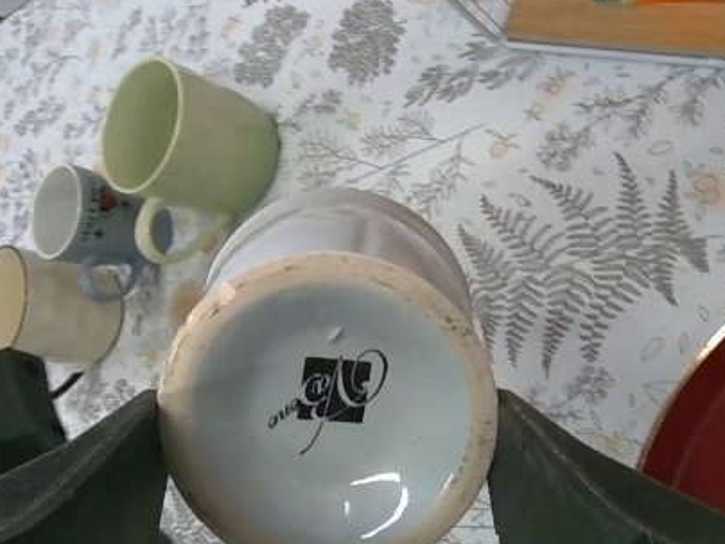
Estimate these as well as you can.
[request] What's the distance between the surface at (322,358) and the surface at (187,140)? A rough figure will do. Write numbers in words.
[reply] Three hundred seventeen millimetres.
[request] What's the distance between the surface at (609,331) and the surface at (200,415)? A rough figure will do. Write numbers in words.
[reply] Two hundred forty-seven millimetres.
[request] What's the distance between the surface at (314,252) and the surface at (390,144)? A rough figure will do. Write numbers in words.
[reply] Three hundred thirteen millimetres.
